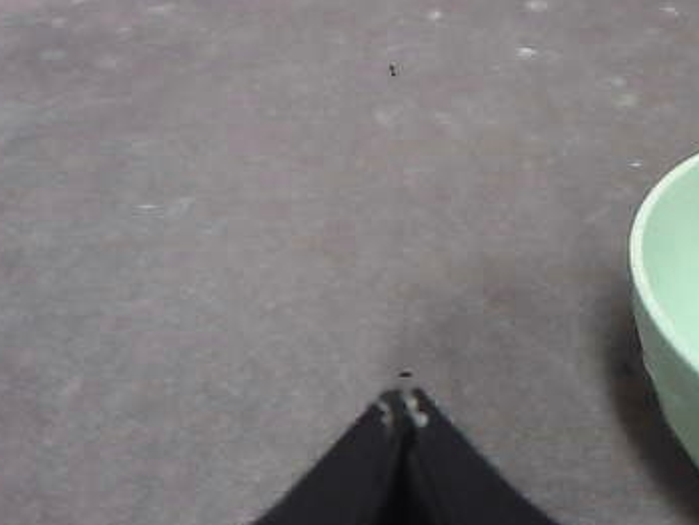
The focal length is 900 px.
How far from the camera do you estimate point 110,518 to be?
278 mm

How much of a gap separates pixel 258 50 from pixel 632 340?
0.330 meters

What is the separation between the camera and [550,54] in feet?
1.669

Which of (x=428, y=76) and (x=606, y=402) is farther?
(x=428, y=76)

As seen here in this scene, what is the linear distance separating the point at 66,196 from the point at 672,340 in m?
0.317

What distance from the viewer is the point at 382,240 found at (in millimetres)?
378

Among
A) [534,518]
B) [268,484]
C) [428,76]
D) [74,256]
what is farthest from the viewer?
[428,76]

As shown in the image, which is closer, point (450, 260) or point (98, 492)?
point (98, 492)

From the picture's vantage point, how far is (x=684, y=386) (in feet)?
0.658

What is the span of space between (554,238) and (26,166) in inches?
10.51

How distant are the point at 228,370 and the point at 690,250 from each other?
16.1cm

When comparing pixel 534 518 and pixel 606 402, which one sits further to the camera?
pixel 606 402

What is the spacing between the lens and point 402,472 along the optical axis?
0.366 ft

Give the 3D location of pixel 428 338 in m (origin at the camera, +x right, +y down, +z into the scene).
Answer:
(0.028, 0.027, 0.326)

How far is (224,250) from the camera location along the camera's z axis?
38.5 centimetres

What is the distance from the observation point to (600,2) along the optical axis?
22.14 inches

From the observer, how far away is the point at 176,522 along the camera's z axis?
0.273 m

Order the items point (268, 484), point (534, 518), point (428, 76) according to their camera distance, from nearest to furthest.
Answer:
point (534, 518), point (268, 484), point (428, 76)

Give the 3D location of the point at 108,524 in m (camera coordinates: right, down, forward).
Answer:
(-0.071, 0.077, 0.276)

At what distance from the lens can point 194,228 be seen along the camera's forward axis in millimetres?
401

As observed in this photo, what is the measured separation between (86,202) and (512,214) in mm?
197

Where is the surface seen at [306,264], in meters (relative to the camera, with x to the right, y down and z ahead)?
(-0.017, 0.001, 0.371)

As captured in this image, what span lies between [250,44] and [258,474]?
34.7 centimetres
